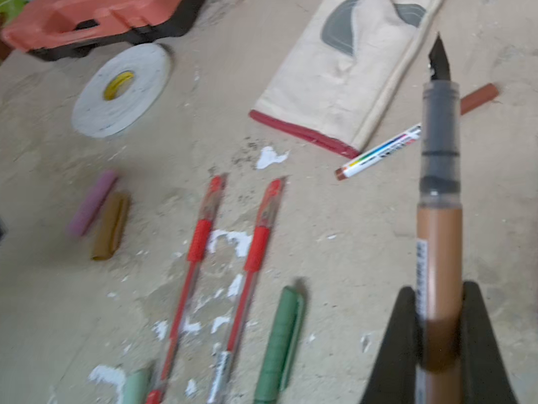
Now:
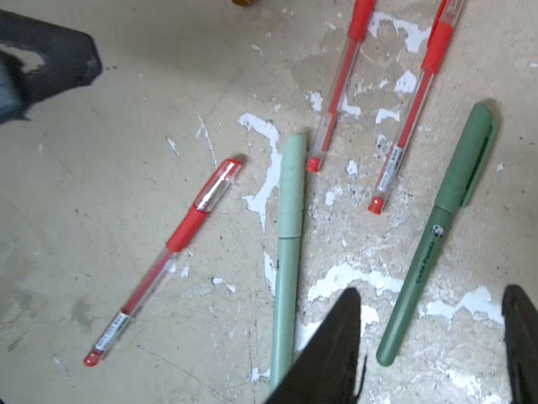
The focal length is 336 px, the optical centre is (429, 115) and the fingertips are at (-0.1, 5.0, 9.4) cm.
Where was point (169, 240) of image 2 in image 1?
out of view
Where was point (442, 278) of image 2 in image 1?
out of view
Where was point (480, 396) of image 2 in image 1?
out of view
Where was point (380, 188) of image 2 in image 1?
[210, 400]
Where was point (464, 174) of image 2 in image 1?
[278, 358]
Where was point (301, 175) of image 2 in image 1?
out of view
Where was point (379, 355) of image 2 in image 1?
out of view
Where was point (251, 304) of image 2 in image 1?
out of view
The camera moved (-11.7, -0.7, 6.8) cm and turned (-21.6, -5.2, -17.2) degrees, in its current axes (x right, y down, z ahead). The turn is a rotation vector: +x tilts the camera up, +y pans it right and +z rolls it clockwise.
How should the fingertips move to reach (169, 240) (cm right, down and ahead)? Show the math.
Same point in image 1: out of view, so can't triangulate
Depth: about 21.1 cm
Right of the camera: about -16.4 cm
Down from the camera: about 7.3 cm
Offset = (right, down, depth) - fingertips = (-16.4, 7.3, 21.1) - (-0.1, 5.0, 9.4) = (-16.3, 2.3, 11.7) cm
Between the fingers? no
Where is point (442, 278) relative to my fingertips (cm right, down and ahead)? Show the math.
Same point in image 1: out of view, so can't triangulate
Depth: about 18.0 cm
Right of the camera: about 0.7 cm
Down from the camera: about 8.1 cm
Offset = (right, down, depth) - fingertips = (0.7, 8.1, 18.0) - (-0.1, 5.0, 9.4) = (0.8, 3.1, 8.6) cm
Between the fingers? no
